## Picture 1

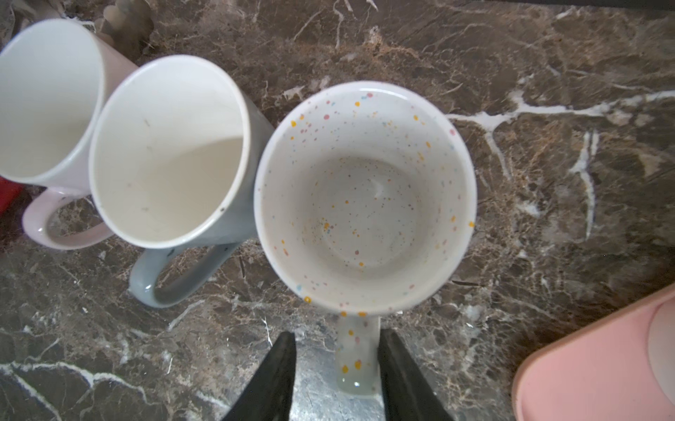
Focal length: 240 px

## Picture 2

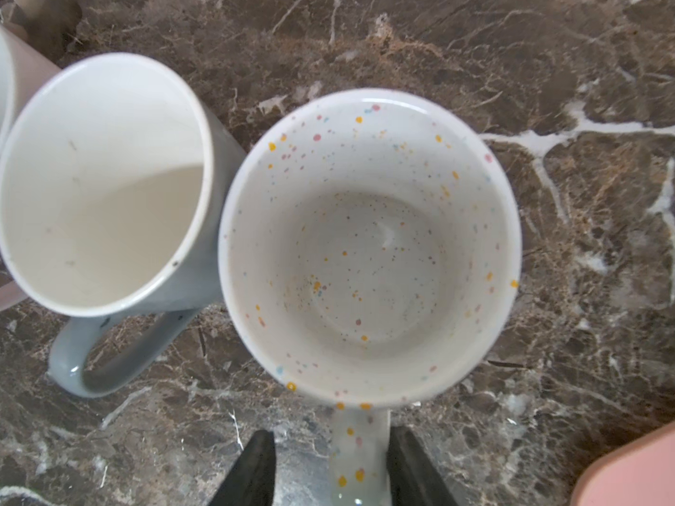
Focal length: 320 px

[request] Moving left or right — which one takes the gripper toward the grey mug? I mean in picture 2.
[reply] Left
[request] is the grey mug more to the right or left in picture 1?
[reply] Left
